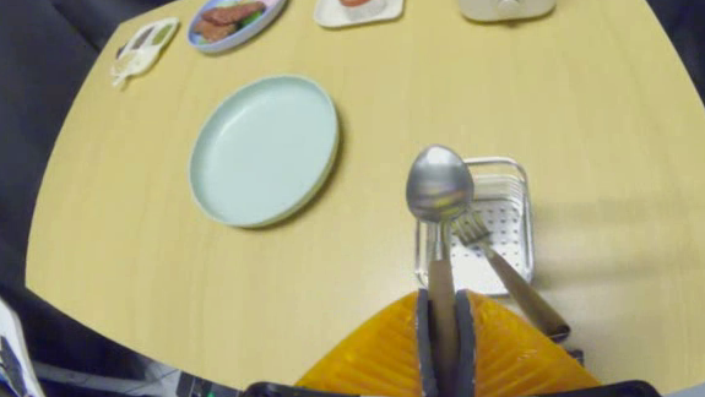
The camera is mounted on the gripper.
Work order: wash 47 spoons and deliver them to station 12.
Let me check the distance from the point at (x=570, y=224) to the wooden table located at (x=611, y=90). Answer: 7.0 inches
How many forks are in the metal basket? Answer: One fork
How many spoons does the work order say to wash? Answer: 47 spoons
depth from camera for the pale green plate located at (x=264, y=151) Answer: 18.4 inches
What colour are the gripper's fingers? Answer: The gripper's fingers are orange.
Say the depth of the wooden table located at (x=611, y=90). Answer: 13.0 inches
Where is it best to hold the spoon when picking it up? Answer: By its handle
